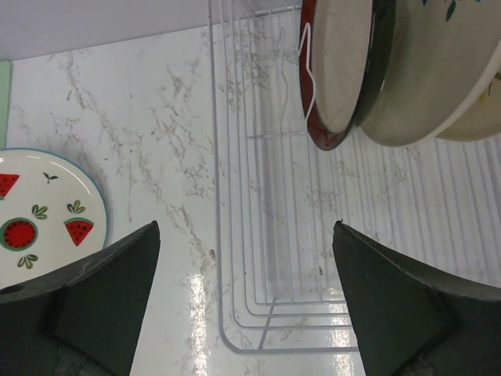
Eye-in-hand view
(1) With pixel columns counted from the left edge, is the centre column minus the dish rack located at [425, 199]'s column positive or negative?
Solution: negative
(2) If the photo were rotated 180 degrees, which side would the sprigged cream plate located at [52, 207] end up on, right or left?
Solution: right
